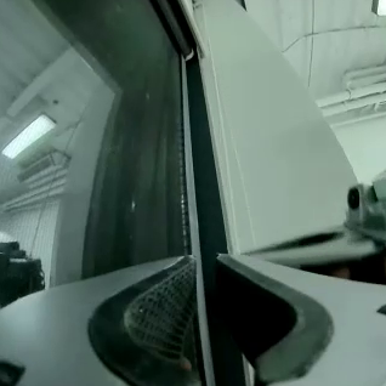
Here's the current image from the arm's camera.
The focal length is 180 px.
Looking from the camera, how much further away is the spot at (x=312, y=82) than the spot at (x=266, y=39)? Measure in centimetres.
Around 117.0 cm.

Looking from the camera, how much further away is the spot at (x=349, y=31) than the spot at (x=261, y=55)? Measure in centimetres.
Around 54.3 cm.

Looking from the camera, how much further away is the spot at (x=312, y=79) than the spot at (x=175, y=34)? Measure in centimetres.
Around 119.0 cm.

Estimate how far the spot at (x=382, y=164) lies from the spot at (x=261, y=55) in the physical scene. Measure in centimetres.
Around 212.5 cm.

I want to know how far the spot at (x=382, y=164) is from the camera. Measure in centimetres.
Around 139.2 cm.

